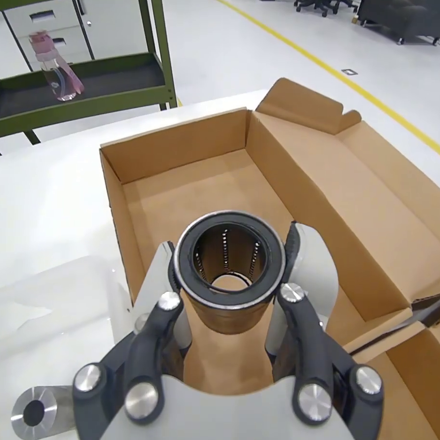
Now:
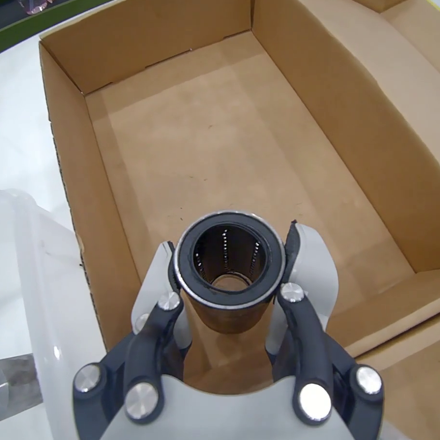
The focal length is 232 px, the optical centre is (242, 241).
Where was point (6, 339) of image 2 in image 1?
[34, 375]
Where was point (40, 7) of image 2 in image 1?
[70, 96]
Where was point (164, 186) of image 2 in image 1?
hidden
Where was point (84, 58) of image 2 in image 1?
[128, 161]
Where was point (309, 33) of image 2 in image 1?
[284, 160]
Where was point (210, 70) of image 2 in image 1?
[216, 173]
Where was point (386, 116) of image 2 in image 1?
[331, 215]
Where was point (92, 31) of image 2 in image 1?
[137, 146]
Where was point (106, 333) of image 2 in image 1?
hidden
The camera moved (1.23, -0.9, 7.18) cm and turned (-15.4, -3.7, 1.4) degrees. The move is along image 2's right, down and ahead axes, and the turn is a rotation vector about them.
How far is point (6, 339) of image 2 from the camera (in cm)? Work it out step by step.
Same point in image 1: (34, 375)
Lens distortion: too large to triangulate
Estimated depth ~ 18.1 cm
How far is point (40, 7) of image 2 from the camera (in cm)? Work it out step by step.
Same point in image 1: (70, 96)
Lens distortion: too large to triangulate
Estimated depth ~ 59.7 cm
